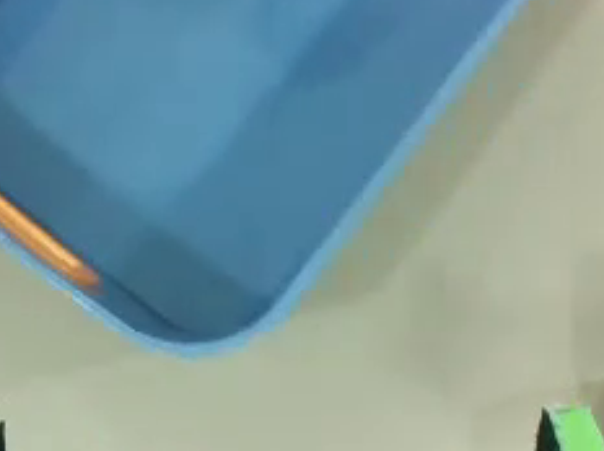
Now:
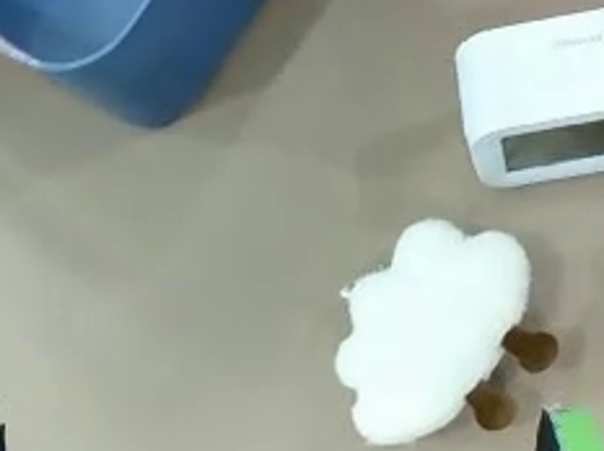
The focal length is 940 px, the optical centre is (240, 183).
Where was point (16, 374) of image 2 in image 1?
out of view
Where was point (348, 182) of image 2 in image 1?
[459, 450]
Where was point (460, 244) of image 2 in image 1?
out of view
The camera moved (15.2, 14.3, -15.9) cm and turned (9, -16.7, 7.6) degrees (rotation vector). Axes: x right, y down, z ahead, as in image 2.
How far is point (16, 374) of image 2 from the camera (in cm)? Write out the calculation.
In image 1: out of view, so can't triangulate
Depth by eye ≈ 48.9 cm
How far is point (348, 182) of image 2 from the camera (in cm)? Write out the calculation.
In image 1: (459, 450)
Lens distortion: too large to triangulate
Depth by eye ≈ 46.4 cm
